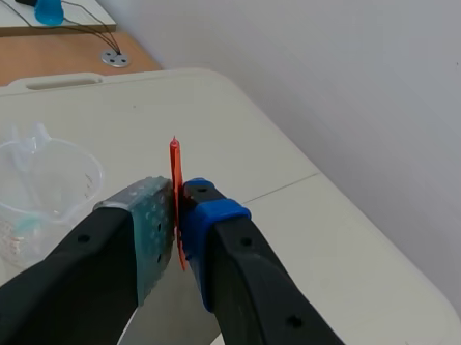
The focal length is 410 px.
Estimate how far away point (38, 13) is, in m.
1.000
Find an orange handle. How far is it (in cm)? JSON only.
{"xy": [177, 198], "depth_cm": 12.8}
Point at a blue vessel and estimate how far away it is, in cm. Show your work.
Pixel: (48, 6)
Opposite edges: (34, 5), (61, 5)
Size in pixels = 61 − 34 = 27 px
Real size ≈ 6.5 cm
Depth = focal length × real size ÷ size in pixels = 410 × 6.5 ÷ 27 = 98.7 cm
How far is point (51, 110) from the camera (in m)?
0.500
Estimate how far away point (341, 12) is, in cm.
65.7
